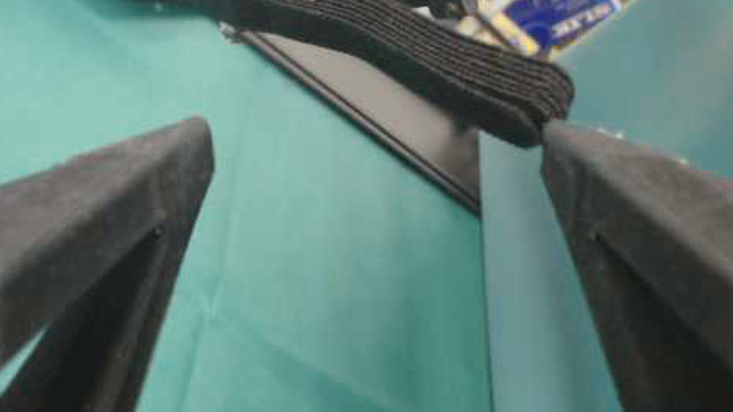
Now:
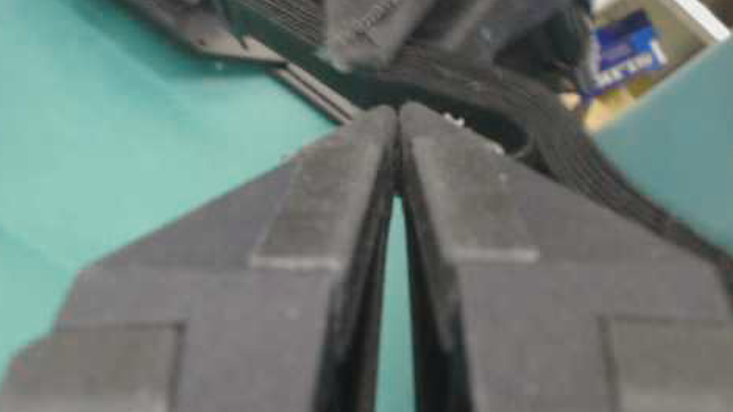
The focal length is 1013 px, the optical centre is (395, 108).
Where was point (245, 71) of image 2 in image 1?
[185, 12]
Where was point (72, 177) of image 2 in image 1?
[10, 110]
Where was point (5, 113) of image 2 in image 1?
out of view
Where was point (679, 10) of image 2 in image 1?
out of view
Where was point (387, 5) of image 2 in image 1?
out of view
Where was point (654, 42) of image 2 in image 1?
out of view
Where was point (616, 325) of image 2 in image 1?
on the gripper
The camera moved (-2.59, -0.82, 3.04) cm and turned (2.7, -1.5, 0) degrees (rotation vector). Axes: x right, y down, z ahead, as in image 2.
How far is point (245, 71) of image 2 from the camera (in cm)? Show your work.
In image 1: (185, 12)
Lens distortion: small
Corrected for the turn = (185, 12) rotated by (-2.7, 1.5, 0) degrees = (213, 60)
Parallax in x = 213 - 245 = -32 px
Pixels from centre = 213 - 395 = -182 px
Depth = (focal length * move right - pixels from centre * move ahead) / parallax = (1013 * (-2.59) - (-182) * 3.04) / (-32) = (-2623.67 - (-553.28)) / (-32) = -2070.39 / (-32) = 64.7 cm
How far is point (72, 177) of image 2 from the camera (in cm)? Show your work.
In image 1: (10, 110)
Lens distortion: small
Corrected for the turn = (10, 110) rotated by (-2.7, 1.5, 0) degrees = (40, 158)
Parallax in x = 40 - 72 = -32 px
Pixels from centre = 40 - 395 = -355 px
Depth = (focal length * move right - pixels from centre * move ahead) / parallax = (1013 * (-2.59) - (-355) * 3.04) / (-32) = (-2623.67 - (-1079.2)) / (-32) = -1544.47 / (-32) = 48.3 cm
